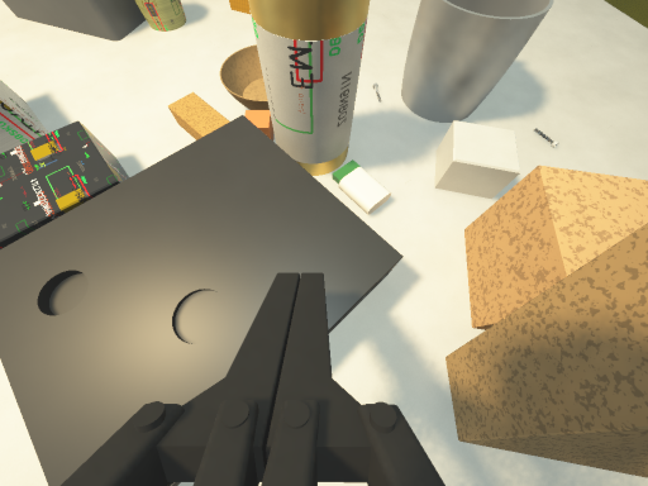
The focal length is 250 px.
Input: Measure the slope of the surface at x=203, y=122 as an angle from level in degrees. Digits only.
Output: 0
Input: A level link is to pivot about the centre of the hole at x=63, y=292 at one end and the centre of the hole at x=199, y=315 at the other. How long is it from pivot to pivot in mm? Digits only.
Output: 74
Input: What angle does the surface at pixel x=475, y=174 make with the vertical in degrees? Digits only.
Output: 0
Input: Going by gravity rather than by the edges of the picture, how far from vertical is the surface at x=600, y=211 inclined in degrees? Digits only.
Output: 90
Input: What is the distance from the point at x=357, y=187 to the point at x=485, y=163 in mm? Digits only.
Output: 93
